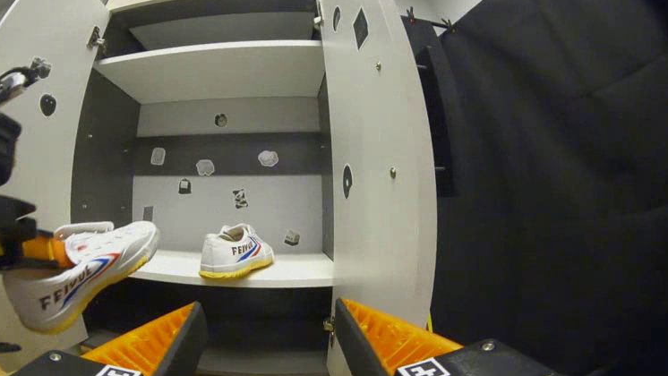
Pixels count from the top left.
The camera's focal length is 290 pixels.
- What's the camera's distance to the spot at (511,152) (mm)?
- I'd estimate 845 mm.
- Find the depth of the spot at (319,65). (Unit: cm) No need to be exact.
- Somewhere near 57 cm.
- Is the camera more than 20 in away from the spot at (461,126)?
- yes
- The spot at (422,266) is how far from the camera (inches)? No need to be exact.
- Roughly 7 in from the viewpoint.
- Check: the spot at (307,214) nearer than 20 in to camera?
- no
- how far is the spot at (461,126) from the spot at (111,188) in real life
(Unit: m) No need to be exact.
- Looks like 1.15 m.
